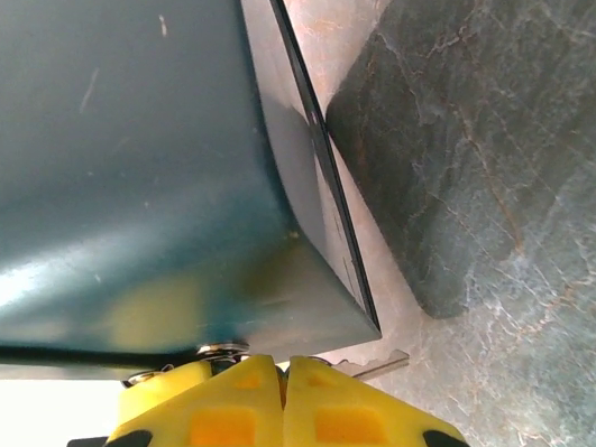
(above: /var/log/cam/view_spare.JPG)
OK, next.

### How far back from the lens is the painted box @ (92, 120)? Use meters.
It's roughly 0.05 m from the lens.

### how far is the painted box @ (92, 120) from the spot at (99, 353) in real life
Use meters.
It comes to 0.05 m.

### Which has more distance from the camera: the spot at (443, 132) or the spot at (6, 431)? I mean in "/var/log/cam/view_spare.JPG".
The more distant is the spot at (6, 431).

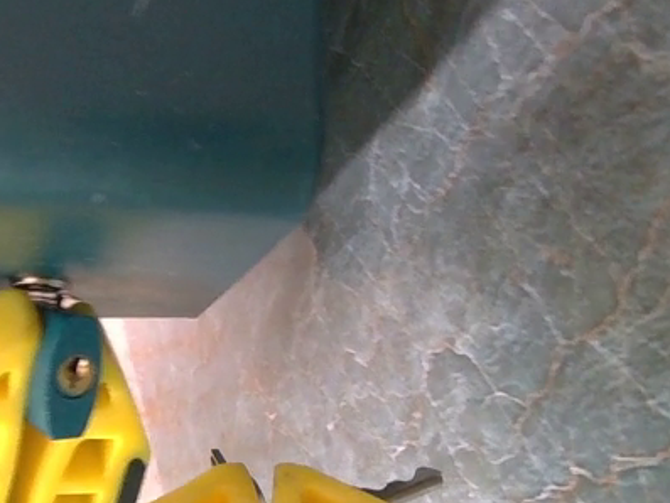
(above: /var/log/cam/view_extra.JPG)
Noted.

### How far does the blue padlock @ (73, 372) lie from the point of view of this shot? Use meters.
Its depth is about 0.13 m.

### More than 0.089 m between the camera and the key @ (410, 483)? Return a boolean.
true

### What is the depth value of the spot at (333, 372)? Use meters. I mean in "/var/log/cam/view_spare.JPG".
It's roughly 0.08 m from the lens.

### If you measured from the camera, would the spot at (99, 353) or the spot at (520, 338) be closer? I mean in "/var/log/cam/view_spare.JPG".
The spot at (99, 353) is closest.

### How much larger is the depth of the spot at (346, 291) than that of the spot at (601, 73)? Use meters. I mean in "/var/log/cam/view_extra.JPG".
Roughly 0.09 m farther from the camera.

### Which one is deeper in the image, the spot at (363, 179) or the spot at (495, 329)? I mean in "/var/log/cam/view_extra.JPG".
The spot at (363, 179) is deeper.

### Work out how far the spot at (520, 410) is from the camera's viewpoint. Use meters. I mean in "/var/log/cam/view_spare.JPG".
0.13 m from the camera.

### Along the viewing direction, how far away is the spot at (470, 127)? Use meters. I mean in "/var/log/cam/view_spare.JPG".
Approximately 0.12 m.

